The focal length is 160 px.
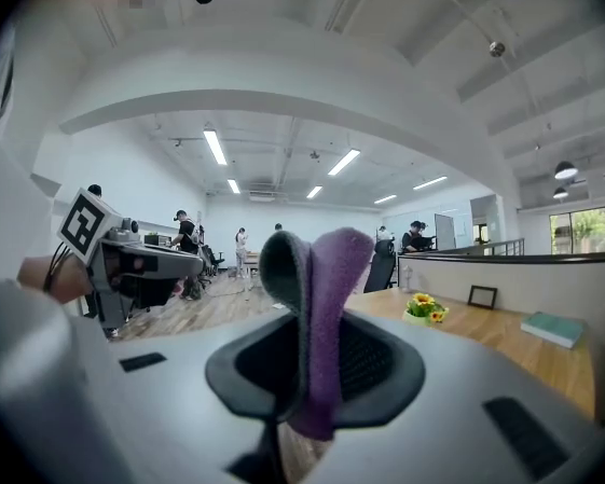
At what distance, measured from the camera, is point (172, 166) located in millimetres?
3230

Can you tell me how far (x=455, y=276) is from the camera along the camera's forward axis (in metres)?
0.75

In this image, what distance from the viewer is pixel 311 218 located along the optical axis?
5.73m

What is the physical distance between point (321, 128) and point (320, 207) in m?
3.13

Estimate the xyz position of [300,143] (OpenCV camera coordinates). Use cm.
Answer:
(-8.3, -224.5, 334.1)

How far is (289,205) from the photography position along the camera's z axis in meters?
5.71

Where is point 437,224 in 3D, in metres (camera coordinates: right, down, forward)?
(3.026, -0.338, 2.941)

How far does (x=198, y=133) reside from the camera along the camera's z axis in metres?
2.53

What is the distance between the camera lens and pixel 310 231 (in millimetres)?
5689

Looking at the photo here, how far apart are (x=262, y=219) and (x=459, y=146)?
5.55m

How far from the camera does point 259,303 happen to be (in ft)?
9.85

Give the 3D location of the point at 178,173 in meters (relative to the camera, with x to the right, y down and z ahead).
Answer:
(-3.333, -1.742, 3.564)

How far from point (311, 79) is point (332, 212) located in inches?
195.87

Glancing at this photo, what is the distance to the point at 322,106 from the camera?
3.243ft

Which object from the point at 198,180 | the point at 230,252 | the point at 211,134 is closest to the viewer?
the point at 211,134

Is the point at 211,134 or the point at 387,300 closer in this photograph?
the point at 387,300

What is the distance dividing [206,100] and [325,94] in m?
0.91

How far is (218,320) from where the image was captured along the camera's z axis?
2.17m

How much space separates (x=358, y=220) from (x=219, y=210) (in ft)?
16.82

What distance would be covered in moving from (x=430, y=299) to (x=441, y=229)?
370.8 cm

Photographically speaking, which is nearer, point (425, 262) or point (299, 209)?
point (425, 262)

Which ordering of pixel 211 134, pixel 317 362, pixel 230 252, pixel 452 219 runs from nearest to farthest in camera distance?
pixel 317 362, pixel 211 134, pixel 452 219, pixel 230 252

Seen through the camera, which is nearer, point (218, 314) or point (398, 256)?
point (398, 256)
